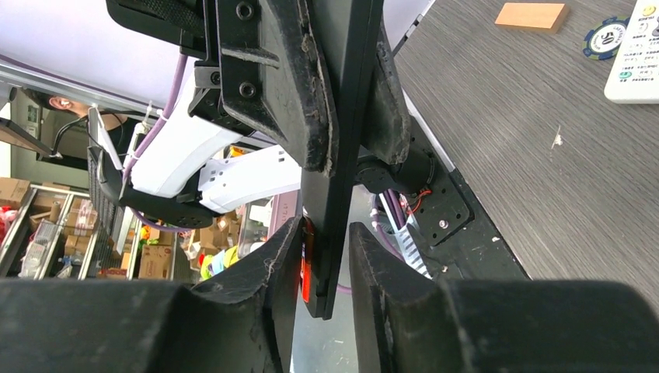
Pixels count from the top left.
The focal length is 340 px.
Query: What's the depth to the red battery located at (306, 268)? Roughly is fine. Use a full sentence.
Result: The distance from the camera to the red battery located at (306, 268) is 6 inches.
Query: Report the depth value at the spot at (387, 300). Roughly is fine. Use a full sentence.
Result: The image puts the spot at (387, 300) at a depth of 2 inches.
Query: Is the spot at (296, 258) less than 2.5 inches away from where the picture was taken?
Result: no
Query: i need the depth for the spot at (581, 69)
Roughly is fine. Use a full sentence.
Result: The spot at (581, 69) is at a depth of 13 inches.
